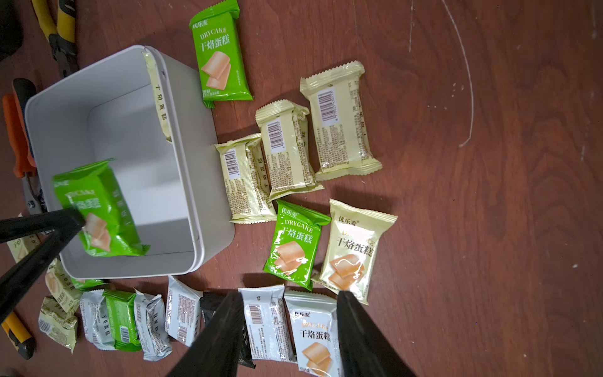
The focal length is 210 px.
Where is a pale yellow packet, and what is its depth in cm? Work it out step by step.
Location: (331, 89)
Edges: (330, 69), (349, 174)
Apparent span = √((349 − 330)² + (174 − 69)²) = 107 px
Real span ≈ 8.3 cm
Distance = focal length × real span ÷ apparent span = 210 × 8.3 ÷ 107 = 16.3 cm
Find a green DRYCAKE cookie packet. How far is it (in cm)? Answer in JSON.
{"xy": [86, 187], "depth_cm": 16.8}
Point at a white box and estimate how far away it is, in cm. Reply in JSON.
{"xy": [91, 119], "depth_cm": 26.7}
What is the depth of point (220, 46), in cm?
19.6
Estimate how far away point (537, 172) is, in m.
0.156
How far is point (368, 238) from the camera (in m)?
0.176
